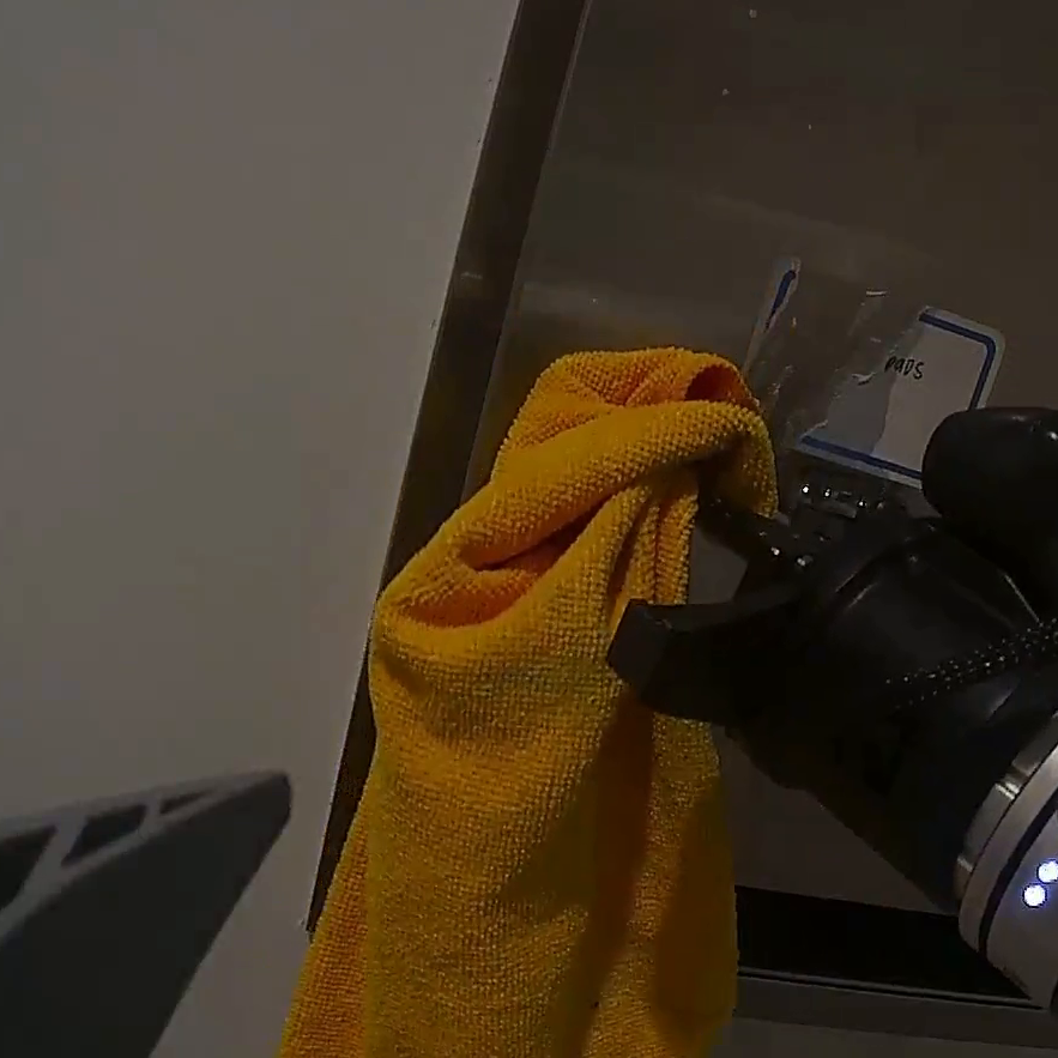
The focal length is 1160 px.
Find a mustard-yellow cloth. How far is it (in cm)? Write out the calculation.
Position in the image: (520, 977)
Endpoints: (368, 782), (730, 867)
Span in the image = √((730 − 368)² + (867 − 782)²) = 372 px
Actual span ≈ 9.7 cm
Depth = focal length × actual span / span in the image = 1160 × 9.7 / 372 = 30.2 cm
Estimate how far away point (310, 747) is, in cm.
41.7
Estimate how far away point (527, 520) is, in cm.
28.7
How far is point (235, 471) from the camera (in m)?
0.397
